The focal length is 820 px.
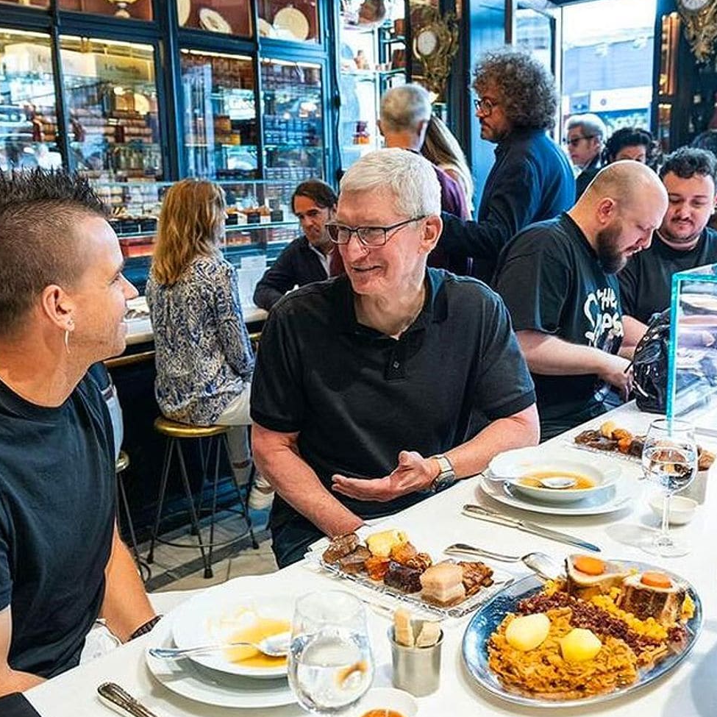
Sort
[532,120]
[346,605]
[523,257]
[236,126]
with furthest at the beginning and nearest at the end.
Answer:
[236,126]
[532,120]
[523,257]
[346,605]

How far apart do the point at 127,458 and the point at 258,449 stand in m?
1.33

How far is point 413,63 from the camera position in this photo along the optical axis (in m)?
5.51

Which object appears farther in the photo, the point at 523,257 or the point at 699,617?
the point at 523,257

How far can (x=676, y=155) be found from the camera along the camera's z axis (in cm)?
312

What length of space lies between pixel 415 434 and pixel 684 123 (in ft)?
12.9

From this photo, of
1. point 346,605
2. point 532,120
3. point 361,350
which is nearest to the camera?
point 346,605

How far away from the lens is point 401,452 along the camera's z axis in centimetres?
179

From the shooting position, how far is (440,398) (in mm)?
1874

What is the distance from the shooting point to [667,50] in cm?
499

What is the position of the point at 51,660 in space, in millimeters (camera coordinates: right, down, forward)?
(-500, 490, 1333)

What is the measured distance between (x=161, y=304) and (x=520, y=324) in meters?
1.45

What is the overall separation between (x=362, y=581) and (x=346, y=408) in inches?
24.1

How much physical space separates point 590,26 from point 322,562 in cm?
535

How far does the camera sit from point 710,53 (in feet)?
15.8

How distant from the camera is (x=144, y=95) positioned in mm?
5362

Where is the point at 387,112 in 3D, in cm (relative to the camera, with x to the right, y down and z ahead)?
(12, -101, 337)

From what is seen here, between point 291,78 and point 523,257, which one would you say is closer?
point 523,257

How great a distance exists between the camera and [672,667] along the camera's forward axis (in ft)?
3.25

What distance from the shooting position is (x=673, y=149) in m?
4.98

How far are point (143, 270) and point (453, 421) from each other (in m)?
3.72

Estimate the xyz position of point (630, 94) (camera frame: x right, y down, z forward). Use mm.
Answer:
(1843, -1788, 5553)

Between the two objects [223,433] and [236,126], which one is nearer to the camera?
[223,433]
